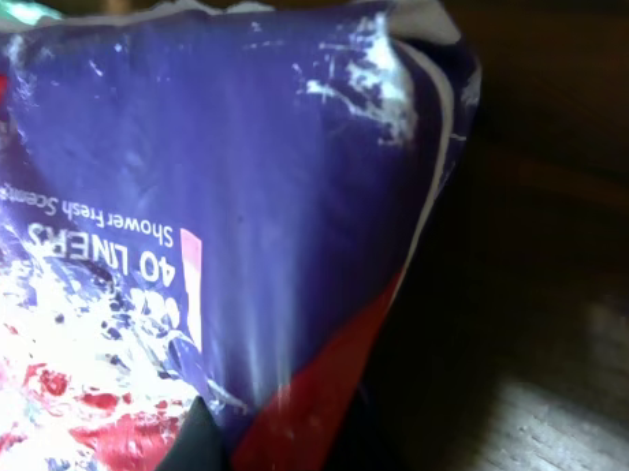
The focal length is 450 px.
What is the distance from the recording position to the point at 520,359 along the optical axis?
84mm

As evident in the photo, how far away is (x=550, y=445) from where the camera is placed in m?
0.085

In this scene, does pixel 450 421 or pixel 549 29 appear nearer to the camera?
pixel 549 29

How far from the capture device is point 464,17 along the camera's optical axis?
0.240 ft

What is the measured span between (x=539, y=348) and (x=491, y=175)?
0.102 ft

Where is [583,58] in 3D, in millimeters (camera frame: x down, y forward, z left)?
(-25, 65, -37)

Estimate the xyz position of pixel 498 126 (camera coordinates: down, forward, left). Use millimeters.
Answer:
(-18, 75, -29)

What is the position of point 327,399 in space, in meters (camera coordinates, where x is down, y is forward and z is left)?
(0.022, 0.061, -0.002)

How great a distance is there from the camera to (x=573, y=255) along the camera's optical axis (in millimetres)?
73

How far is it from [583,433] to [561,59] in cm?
6.1

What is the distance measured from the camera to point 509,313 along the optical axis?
0.083 meters

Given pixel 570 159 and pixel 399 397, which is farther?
pixel 399 397

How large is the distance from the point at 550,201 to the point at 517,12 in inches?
1.13

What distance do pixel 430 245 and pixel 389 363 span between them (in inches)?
1.26

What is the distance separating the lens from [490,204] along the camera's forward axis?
0.079 metres

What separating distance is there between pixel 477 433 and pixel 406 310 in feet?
0.092

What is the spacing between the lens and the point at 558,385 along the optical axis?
81mm

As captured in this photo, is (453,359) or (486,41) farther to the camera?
(453,359)

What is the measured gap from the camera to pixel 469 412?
3.70 inches

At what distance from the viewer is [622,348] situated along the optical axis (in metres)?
0.073

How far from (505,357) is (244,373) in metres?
0.050
